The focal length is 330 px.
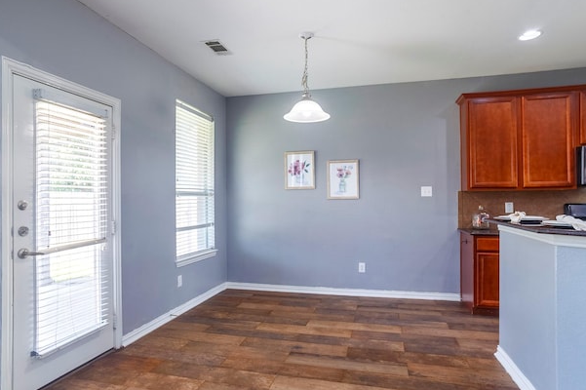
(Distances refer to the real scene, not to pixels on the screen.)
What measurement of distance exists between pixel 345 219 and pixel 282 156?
3.94 ft

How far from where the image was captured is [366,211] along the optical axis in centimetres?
421

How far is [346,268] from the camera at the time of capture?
4.26 meters

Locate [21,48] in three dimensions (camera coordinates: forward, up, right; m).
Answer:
(1.99, 0.89, -1.65)

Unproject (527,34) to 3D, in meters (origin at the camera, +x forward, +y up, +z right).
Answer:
(2.86, 1.39, 2.04)

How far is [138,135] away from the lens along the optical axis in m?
2.98

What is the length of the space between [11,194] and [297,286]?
3.27 meters

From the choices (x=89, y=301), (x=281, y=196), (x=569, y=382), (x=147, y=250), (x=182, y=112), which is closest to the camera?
(x=569, y=382)

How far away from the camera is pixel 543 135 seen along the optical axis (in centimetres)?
350

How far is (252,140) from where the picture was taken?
458 centimetres

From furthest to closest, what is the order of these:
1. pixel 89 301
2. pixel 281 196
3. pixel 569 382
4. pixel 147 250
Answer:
pixel 281 196
pixel 147 250
pixel 89 301
pixel 569 382

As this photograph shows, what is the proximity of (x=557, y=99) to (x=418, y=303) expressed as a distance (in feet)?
8.68

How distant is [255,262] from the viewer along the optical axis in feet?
15.0

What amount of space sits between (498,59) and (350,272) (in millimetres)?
2893

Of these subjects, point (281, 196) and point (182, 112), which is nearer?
point (182, 112)

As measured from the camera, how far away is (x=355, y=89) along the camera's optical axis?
13.9 feet

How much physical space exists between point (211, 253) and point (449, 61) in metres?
3.51

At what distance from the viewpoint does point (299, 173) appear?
439cm

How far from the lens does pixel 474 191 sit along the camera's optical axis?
388 cm

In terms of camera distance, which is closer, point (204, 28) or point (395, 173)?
point (204, 28)

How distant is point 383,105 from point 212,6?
2.47 m

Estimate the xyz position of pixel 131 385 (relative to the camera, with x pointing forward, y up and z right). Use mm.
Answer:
(2203, -1279, -1087)

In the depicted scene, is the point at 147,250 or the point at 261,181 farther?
the point at 261,181
